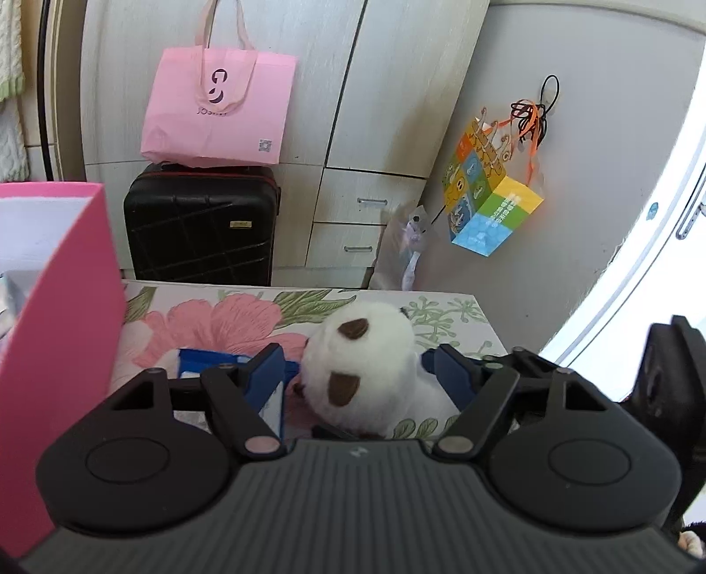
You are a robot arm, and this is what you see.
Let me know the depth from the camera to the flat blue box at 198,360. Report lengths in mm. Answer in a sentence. The camera sees the flat blue box at 198,360 at a depth of 191 mm.
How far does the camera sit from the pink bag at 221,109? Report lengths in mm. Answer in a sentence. The camera is separated from the pink bag at 221,109 by 583 mm.
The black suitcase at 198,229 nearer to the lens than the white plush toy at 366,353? No.
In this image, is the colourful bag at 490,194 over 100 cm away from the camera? No.
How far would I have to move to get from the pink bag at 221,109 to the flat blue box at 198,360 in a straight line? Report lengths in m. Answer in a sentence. The straight-line distance between the pink bag at 221,109 and the flat blue box at 198,360 is 0.582 m.
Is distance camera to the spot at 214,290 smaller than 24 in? Yes.
